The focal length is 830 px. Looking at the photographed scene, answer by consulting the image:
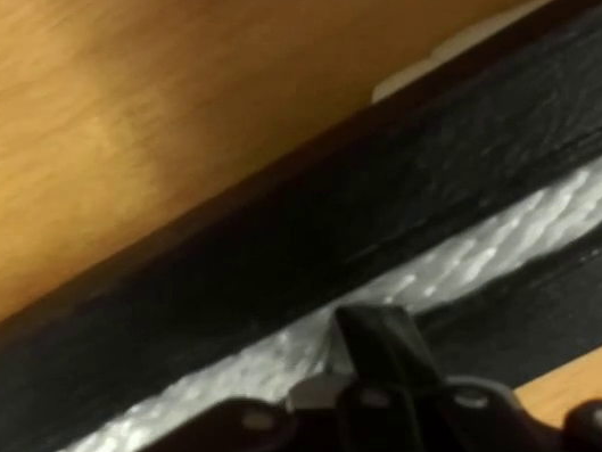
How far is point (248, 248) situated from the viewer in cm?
16.4

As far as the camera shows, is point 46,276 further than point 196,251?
Yes

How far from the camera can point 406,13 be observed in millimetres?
203

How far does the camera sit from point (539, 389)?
0.802 ft

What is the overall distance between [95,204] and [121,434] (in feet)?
0.211

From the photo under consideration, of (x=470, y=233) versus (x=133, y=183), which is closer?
(x=470, y=233)

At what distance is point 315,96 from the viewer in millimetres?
208

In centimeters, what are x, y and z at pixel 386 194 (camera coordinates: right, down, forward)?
(1.6, -0.6, 16.3)

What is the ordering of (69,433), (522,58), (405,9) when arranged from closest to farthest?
(522,58), (69,433), (405,9)

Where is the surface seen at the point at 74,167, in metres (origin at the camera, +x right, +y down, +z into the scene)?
(-0.058, -0.015, 0.209)

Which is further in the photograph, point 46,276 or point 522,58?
point 46,276

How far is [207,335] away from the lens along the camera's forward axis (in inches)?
6.70

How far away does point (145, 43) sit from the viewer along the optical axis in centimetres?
20.0

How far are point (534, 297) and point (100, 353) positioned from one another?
0.089 meters

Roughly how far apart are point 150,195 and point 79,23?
0.045m

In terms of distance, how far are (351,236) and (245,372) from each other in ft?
0.121

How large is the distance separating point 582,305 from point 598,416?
0.055 meters

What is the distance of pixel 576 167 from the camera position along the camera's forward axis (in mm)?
164

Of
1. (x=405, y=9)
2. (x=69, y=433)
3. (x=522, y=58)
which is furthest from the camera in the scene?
(x=405, y=9)

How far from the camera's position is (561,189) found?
165mm

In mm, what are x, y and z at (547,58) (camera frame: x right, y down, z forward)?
(44, -30, 156)

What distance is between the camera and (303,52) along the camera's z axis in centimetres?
20.5

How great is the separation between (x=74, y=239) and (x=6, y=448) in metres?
0.060
